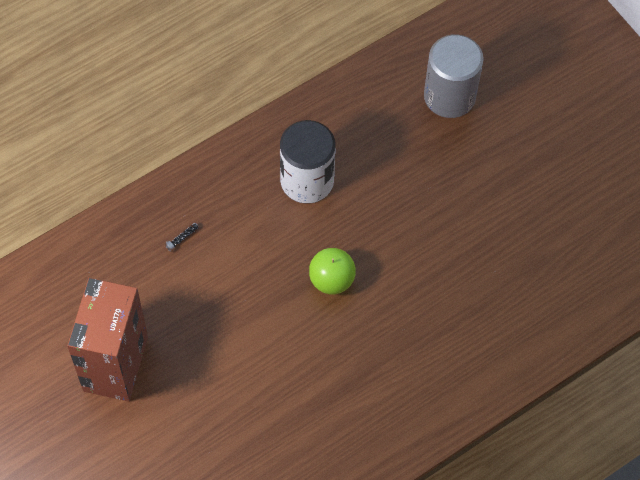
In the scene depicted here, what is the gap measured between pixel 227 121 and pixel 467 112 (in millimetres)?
795

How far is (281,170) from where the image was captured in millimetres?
2234

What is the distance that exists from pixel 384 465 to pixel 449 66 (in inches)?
21.52

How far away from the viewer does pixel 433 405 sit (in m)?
2.151

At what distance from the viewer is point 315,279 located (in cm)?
218.1

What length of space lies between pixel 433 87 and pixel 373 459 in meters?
0.524

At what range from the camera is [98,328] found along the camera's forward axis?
2.014 m

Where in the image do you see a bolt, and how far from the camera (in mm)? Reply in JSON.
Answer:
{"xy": [181, 237], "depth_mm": 2237}

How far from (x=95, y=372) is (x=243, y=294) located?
0.247 m

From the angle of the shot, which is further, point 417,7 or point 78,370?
point 417,7

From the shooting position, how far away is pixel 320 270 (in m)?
2.173

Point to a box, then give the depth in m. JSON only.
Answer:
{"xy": [108, 339], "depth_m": 2.008}

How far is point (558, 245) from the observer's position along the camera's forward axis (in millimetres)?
2251

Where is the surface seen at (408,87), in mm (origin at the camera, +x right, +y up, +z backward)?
(126, 217, -2353)

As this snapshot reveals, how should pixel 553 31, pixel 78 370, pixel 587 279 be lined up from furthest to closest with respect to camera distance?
pixel 553 31 > pixel 587 279 > pixel 78 370

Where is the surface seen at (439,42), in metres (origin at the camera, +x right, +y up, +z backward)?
(0.163, 0.270, -2.256)

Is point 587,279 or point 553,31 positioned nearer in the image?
point 587,279

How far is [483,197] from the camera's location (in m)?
2.280

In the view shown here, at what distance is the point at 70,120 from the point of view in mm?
3026
